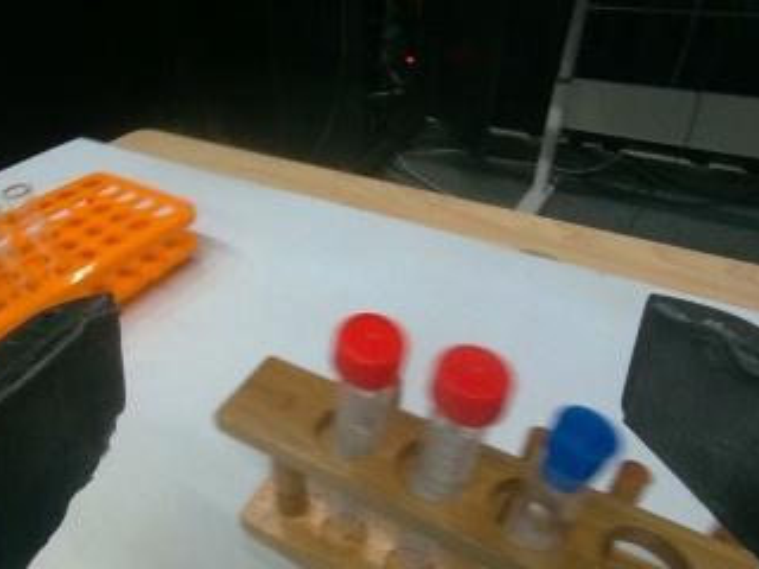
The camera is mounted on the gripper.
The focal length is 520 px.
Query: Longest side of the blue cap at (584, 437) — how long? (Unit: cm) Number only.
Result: 2.1
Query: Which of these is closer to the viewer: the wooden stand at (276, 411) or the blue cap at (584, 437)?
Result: blue cap
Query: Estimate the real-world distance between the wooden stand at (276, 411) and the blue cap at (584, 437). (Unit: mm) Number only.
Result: 98
